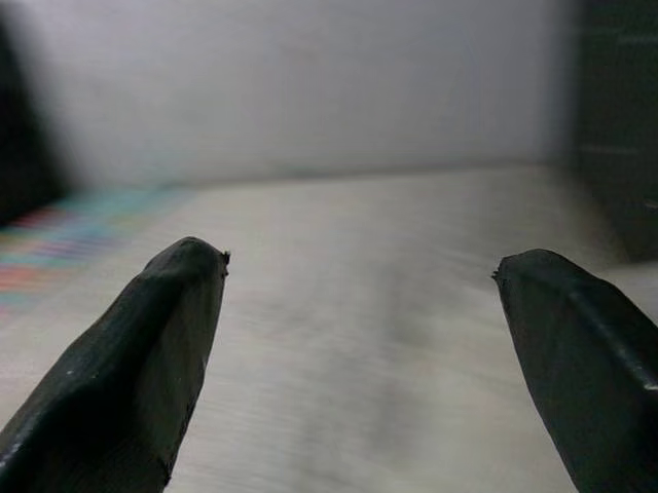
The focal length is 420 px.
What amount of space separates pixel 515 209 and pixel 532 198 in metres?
0.059

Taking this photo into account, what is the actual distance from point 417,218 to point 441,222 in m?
0.060

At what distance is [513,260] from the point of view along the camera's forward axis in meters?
0.097

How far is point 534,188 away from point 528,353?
1.053 meters

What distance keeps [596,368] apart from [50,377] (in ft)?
0.265

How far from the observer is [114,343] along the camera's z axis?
0.198 ft

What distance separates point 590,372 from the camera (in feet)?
0.222

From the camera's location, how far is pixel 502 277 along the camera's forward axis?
10.1 cm

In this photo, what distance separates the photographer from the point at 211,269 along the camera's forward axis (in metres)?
0.090

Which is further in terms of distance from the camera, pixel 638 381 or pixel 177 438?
pixel 177 438

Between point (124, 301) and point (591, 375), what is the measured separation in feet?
0.250

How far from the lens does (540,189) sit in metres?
1.014

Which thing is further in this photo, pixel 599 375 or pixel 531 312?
pixel 531 312

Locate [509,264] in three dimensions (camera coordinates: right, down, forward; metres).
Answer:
(0.042, 0.005, 0.098)

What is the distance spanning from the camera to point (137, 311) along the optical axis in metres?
0.066

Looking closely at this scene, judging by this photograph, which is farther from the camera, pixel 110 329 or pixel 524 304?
pixel 524 304

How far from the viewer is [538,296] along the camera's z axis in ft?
0.273

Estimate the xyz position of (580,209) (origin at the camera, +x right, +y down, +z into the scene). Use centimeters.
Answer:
(55.9, -7.7, 93.4)

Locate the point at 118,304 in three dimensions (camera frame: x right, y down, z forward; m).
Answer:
(-0.034, 0.010, 0.068)

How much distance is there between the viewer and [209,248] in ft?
0.315

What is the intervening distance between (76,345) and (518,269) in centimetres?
8.5
